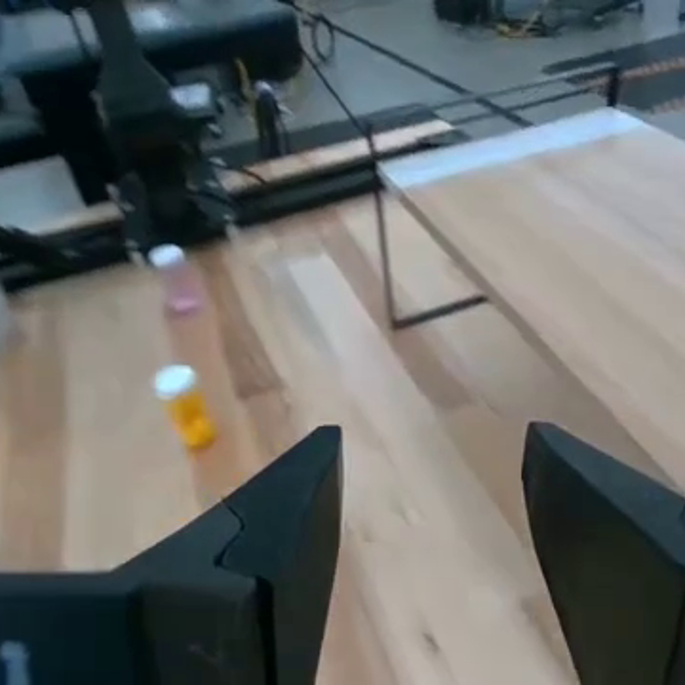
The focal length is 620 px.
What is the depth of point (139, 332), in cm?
57.5
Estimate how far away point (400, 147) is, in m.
0.812
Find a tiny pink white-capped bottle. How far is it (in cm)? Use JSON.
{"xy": [168, 257], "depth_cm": 55.8}
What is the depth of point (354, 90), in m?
3.930
